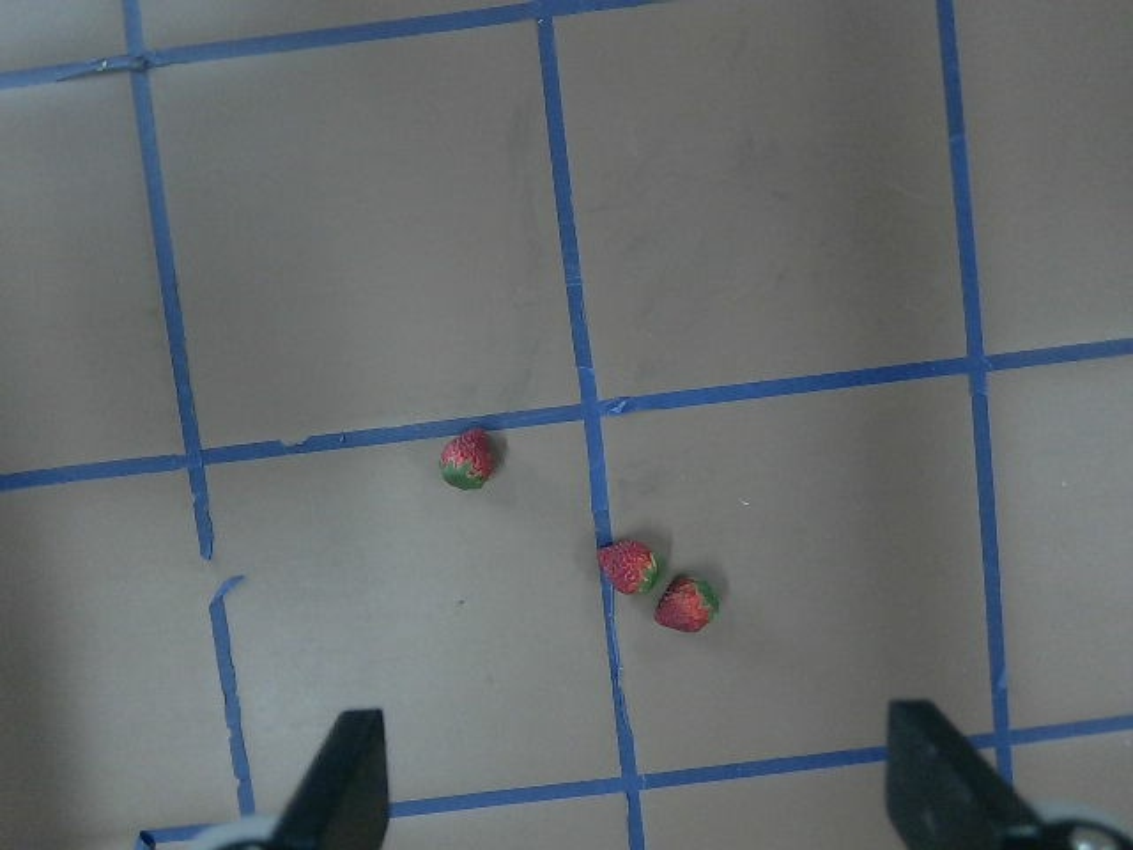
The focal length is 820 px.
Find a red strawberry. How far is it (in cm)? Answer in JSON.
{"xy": [691, 602], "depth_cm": 48.1}
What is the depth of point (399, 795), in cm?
51.6
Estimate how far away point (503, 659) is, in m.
0.511
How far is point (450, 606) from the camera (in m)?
0.509
